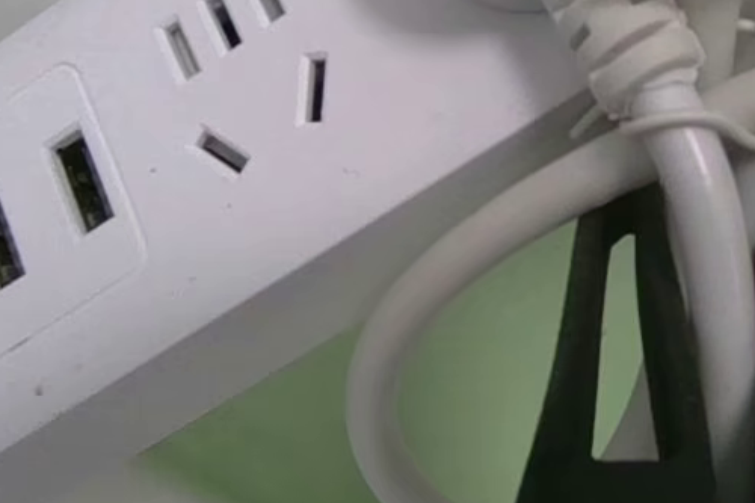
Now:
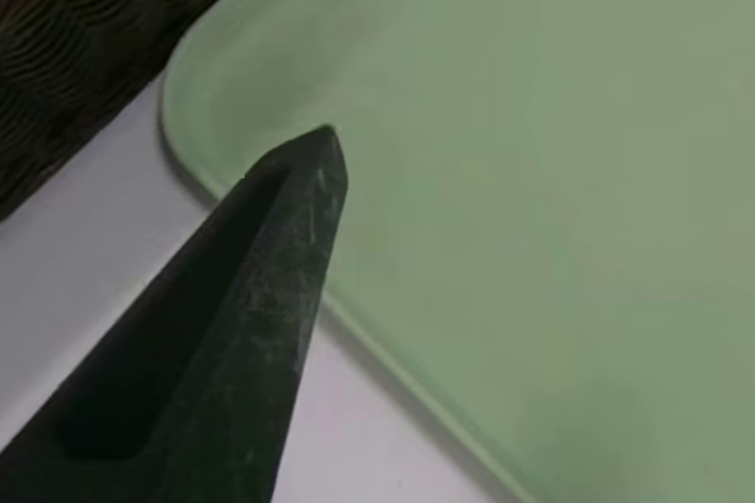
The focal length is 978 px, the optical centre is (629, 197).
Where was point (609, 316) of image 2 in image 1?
[469, 413]
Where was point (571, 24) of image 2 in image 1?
hidden
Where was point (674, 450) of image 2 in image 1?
out of view
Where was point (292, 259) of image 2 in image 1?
on the gripper
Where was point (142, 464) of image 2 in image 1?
on the gripper
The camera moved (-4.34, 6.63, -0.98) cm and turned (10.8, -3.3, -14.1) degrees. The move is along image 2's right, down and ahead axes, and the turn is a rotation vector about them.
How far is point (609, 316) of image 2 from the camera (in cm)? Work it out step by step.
In image 1: (469, 413)
Lens distortion: small
With the camera's turn undone = (469, 413) rotated by (-10.8, 3.3, 14.1) degrees = (445, 570)
Parallax in y = 570 - 316 = 254 px
Pixels from centre = 570 - 197 = 373 px
Depth = (focal length × move down - pixels from centre × move ahead) / parallax = (978 × 6.63 - 373 × (-0.98)) / 254 = (6484.14 - (-365.54)) / 254 = 6849.68 / 254 = 27.0 cm
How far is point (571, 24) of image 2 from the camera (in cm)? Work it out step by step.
In image 1: hidden, so can't triangulate
Estimated depth ≈ 30.1 cm
